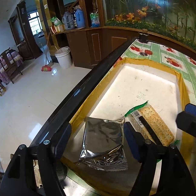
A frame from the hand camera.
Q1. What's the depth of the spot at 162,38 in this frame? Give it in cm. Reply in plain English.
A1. The spot at 162,38 has a depth from the camera of 77.3 centimetres.

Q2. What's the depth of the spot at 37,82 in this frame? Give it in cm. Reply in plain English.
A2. The spot at 37,82 has a depth from the camera of 159.5 centimetres.

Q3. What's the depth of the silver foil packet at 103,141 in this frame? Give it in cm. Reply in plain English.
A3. The silver foil packet at 103,141 has a depth from the camera of 11.7 centimetres.

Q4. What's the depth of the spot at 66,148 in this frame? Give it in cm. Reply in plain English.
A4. The spot at 66,148 has a depth from the camera of 13.5 centimetres.

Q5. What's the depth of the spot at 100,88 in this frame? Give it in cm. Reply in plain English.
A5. The spot at 100,88 has a depth from the camera of 18.3 centimetres.

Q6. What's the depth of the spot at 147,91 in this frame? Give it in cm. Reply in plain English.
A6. The spot at 147,91 has a depth from the camera of 20.0 centimetres.

